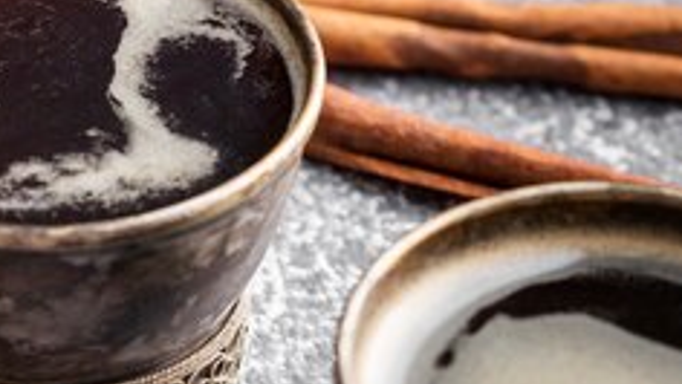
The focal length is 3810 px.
What's the distance from my viewpoint to the coffee cup at pixel column 27, row 278? Use centimeters.
About 44.2cm.
What is the depth value of the cinnamon stick at pixel column 446, row 145? Use centimeters.
About 50.8cm.
distance from camera to the spot at column 429, row 183? Use centimeters.
About 50.8cm.
